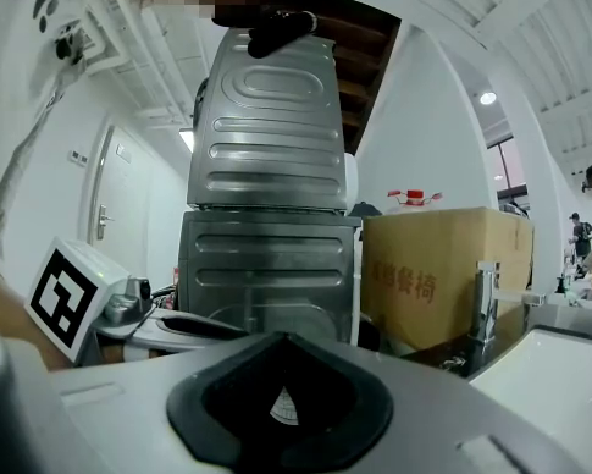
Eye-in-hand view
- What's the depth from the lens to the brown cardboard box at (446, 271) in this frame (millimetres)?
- Its depth is about 423 millimetres.
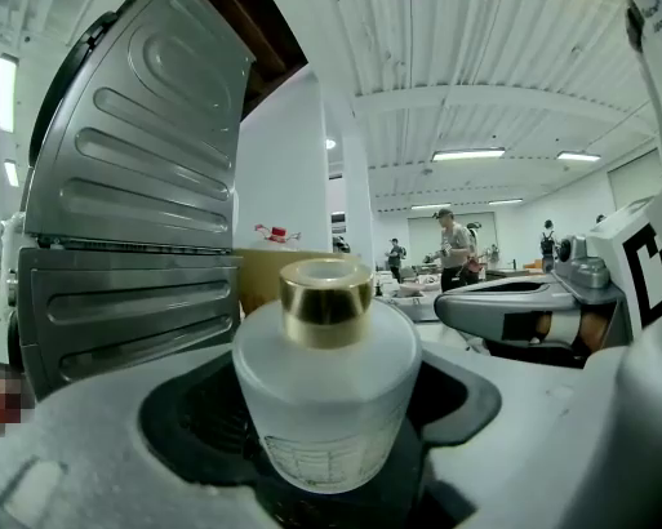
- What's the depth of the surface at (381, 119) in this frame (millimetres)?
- Its depth is about 2064 millimetres.
